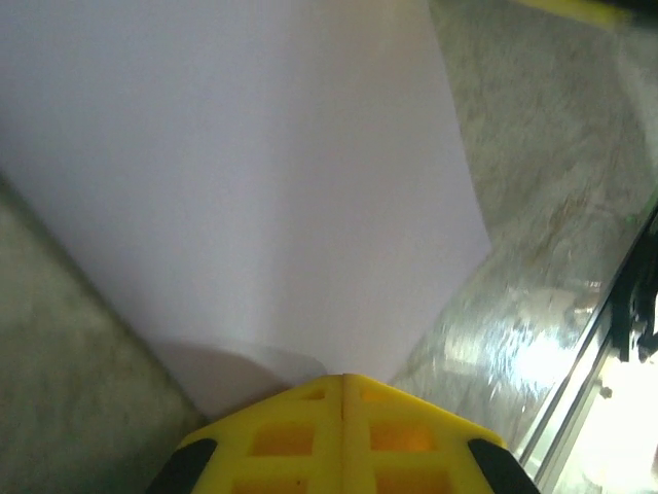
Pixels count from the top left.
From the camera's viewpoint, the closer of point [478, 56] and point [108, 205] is point [108, 205].
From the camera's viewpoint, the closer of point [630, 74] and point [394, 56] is point [394, 56].
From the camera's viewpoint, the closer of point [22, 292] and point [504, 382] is point [22, 292].
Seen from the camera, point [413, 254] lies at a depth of 11.0 centimeters.
